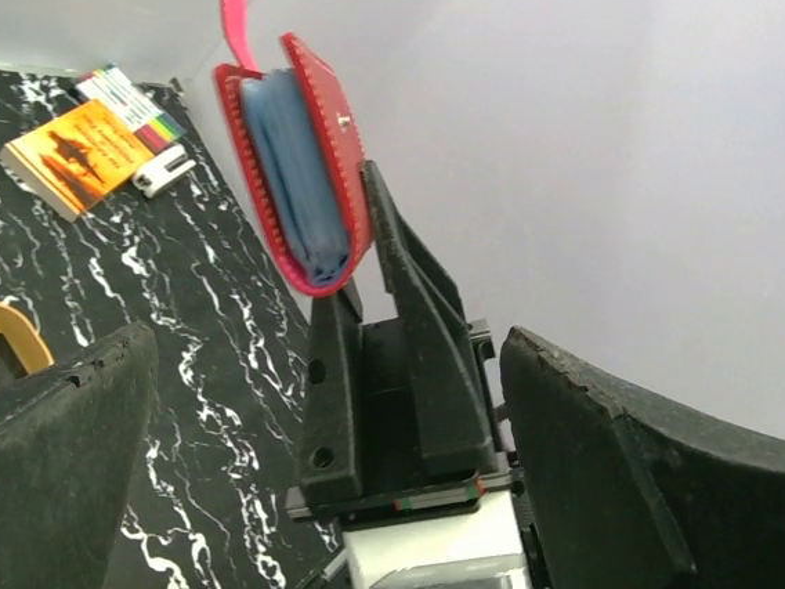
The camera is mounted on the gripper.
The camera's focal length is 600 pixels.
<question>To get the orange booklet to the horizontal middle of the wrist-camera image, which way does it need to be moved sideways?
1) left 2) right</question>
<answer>2)</answer>
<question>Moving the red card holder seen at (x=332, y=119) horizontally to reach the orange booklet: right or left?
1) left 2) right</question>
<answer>1)</answer>
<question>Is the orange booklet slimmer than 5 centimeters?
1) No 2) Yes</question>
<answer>1)</answer>
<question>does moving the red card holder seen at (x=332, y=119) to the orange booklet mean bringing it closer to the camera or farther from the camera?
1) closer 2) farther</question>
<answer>2)</answer>
